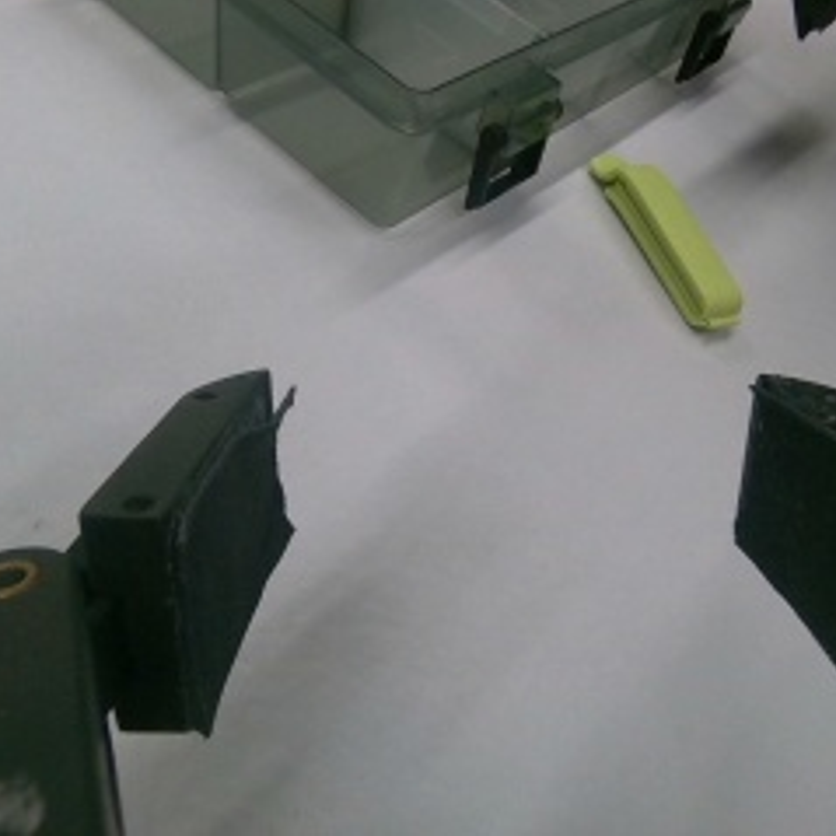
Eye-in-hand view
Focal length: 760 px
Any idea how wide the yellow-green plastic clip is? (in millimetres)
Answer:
~16 millimetres.
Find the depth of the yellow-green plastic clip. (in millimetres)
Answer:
~209 millimetres.
